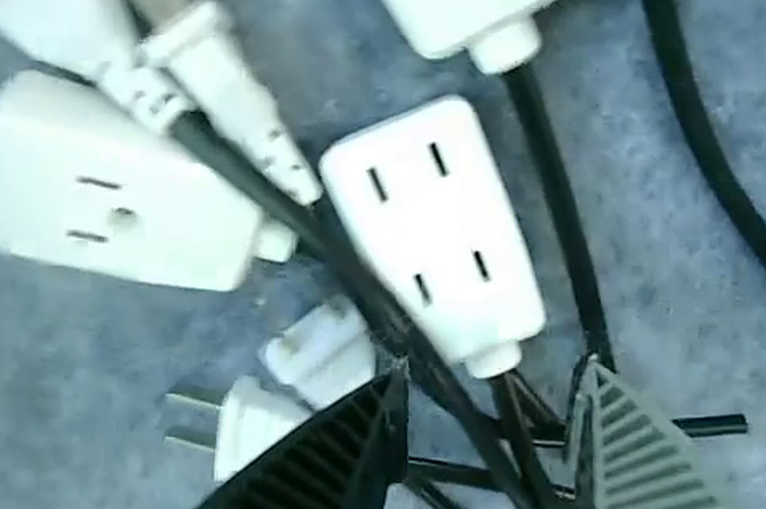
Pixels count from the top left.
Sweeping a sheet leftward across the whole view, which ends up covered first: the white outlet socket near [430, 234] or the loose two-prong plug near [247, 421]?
The white outlet socket.
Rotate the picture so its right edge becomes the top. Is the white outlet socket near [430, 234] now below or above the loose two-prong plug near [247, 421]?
Above.
